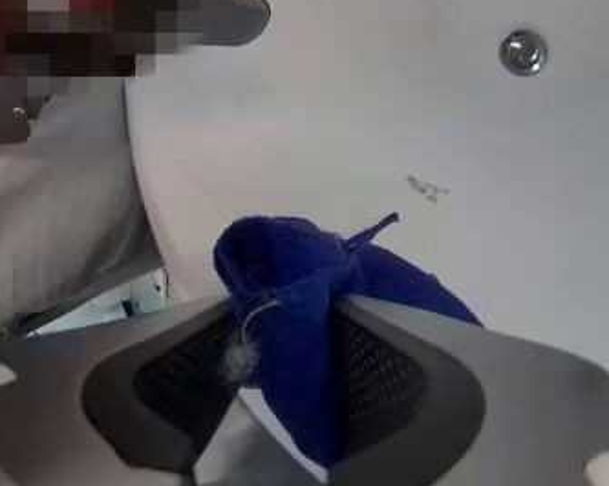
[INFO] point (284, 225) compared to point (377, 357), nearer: point (377, 357)
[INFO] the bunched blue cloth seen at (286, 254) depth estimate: 4.2in
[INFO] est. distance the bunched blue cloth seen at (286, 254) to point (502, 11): 19.0in
